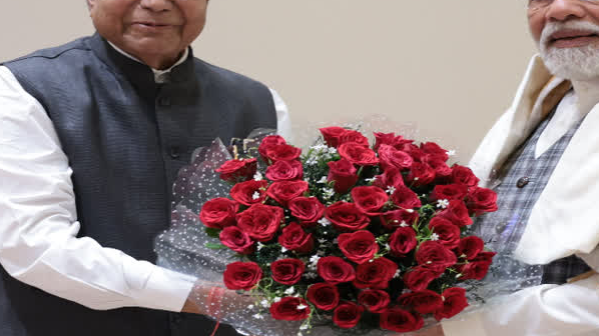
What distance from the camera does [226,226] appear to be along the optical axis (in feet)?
5.94

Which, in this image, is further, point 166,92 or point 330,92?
point 330,92

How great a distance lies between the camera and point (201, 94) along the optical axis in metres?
2.22

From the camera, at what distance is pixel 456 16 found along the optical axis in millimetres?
3975

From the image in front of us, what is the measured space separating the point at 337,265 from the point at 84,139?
0.58m

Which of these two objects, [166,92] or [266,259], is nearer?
[266,259]

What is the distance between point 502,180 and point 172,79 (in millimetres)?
659

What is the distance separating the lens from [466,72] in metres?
3.97

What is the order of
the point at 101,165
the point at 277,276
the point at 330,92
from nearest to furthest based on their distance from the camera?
the point at 277,276 < the point at 101,165 < the point at 330,92

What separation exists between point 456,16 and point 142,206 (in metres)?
2.16

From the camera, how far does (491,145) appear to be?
2264mm

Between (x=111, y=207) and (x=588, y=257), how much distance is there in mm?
831

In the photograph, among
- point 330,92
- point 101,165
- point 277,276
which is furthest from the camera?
point 330,92

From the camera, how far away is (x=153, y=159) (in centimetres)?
210

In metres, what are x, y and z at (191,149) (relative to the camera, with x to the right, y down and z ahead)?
(-0.20, -0.03, 2.15)

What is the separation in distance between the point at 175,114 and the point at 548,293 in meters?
0.77

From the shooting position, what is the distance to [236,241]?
1771 millimetres

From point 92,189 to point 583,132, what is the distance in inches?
33.7

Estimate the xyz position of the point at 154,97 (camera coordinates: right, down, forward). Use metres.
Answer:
(-0.27, -0.13, 2.15)

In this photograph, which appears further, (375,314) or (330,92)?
(330,92)

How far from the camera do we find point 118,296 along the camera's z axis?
76.1 inches

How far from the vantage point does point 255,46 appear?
3.95 meters

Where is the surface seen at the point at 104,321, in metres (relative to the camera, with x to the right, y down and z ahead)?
(-0.35, 0.27, 2.04)
